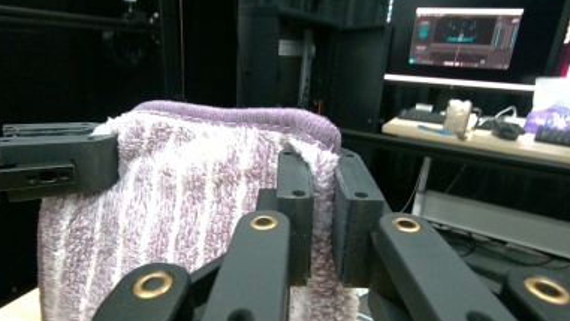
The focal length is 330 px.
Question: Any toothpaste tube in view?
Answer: no

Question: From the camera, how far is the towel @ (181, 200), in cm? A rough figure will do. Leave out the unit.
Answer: 13

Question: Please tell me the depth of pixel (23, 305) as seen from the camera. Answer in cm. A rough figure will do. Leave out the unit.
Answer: 47

